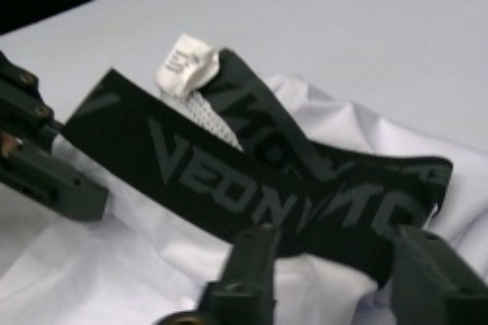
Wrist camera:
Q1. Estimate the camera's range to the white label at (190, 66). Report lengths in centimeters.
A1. 17.4 cm

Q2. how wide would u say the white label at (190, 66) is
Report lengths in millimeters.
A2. 20 mm

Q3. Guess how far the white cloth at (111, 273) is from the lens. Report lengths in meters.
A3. 0.191 m

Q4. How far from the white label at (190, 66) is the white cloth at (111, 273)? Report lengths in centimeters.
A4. 9.8 cm

